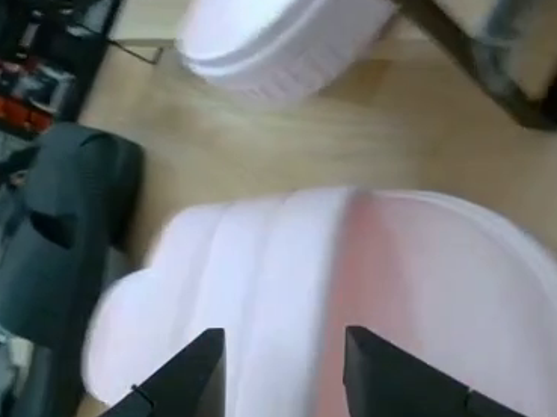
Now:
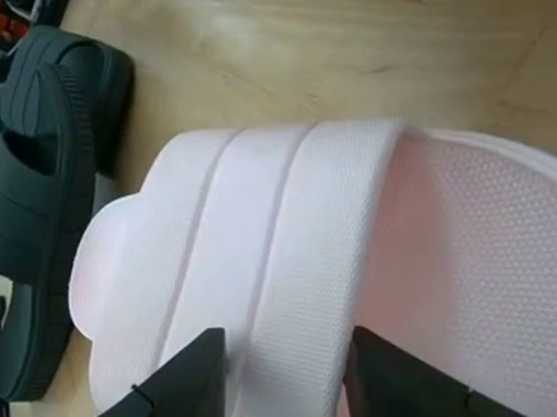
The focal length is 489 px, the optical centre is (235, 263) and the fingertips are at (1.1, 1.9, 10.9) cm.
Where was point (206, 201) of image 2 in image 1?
[205, 262]
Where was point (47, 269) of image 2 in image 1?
[64, 332]
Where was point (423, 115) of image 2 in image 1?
[374, 189]
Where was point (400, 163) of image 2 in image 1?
[359, 216]
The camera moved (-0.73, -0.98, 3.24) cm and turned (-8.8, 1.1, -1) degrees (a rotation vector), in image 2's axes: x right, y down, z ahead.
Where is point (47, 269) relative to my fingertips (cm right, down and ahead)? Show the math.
In image 1: (64, 332)
Lens distortion: small
Without the rotation = (64, 332) rotated by (8.8, -1.1, 1) degrees = (55, 254)
Parallax in y = 254 - 269 = -15 px
Pixels from centre = 254 - 263 = -9 px
Depth = (focal length * move down - pixels from centre * move ahead) / parallax = (489 * (-0.98) - (-9) * 3.24) / (-15) = (-479.22 - (-29.16)) / (-15) = -450.06 / (-15) = 30.0 cm
Right of the camera = (x - centre x) * depth / focal length = (47 - 235) * 30.0 / 489 = -11.5 cm
Down from the camera = (y - centre y) * depth / focal length = (269 - 263) * 30.0 / 489 = 0.4 cm
From the fingertips = (right, down, depth) - fingertips = (-11.5, 0.4, 30.0) - (1.1, 1.9, 10.9) = (-12.6, -1.5, 19.1) cm
Between the fingers? no
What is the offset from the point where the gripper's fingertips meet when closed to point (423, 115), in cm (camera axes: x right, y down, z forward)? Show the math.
In image 1: (374, 189)
Lens distortion: small
Without the rotation = (374, 189) rotated by (8.8, -1.1, 1) degrees = (371, 113)
Parallax in x = 371 - 423 = -52 px
Pixels from centre = 371 - 235 = 136 px
Depth = (focal length * move right - pixels from centre * move ahead) / parallax = (489 * (-0.73) - 136 * 3.24) / (-52) = (-356.97 - 440.64) / (-52) = -797.61 / (-52) = 15.3 cm
Right of the camera = (x - centre x) * depth / focal length = (423 - 235) * 15.3 / 489 = 5.9 cm
Down from the camera = (y - centre y) * depth / focal length = (115 - 263) * 15.3 / 489 = -4.6 cm
From the fingertips = (right, down, depth) - fingertips = (5.9, -4.6, 15.3) - (1.1, 1.9, 10.9) = (4.8, -6.5, 4.4) cm
Between the fingers? no
